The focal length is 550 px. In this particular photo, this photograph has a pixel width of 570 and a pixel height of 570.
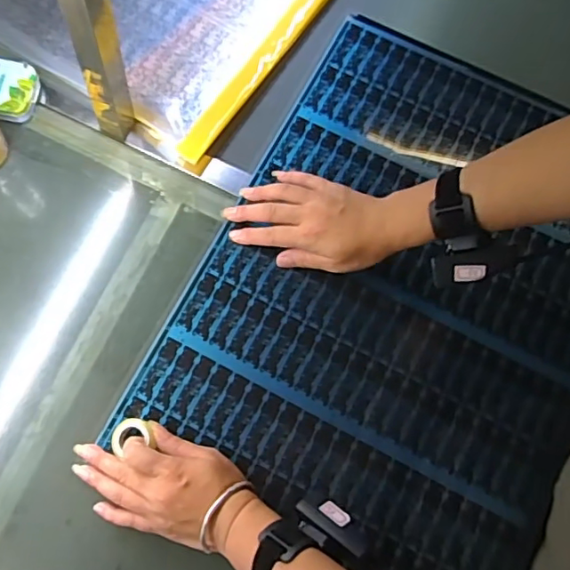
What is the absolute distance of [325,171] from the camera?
62.8 centimetres

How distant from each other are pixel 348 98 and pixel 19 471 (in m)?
0.54

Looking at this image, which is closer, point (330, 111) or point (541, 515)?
point (541, 515)

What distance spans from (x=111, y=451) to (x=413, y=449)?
28.9 centimetres

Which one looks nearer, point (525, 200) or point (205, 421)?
point (525, 200)

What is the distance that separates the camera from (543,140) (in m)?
0.45

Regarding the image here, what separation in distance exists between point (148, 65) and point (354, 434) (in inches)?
18.50

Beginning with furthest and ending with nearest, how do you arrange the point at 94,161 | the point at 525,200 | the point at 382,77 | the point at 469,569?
the point at 382,77, the point at 94,161, the point at 469,569, the point at 525,200

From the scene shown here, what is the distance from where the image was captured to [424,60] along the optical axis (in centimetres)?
69.9

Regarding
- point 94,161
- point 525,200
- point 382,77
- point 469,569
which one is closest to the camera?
point 525,200

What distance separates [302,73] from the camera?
667 millimetres

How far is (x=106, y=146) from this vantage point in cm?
60.6

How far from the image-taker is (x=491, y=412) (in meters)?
0.56

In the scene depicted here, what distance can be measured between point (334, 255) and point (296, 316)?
2.89 inches

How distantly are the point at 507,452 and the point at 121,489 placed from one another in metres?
0.37

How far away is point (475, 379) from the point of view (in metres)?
0.57

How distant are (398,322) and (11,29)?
0.55 metres

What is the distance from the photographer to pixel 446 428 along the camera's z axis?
1.813ft

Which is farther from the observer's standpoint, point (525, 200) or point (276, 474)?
point (276, 474)

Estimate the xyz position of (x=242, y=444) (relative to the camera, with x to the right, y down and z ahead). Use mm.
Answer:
(-42, 154, 520)

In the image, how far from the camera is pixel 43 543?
468 millimetres

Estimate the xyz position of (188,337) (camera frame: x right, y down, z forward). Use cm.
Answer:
(-9.8, 5.4, 54.5)

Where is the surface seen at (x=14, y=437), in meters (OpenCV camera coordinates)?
(-0.261, 0.147, 0.498)
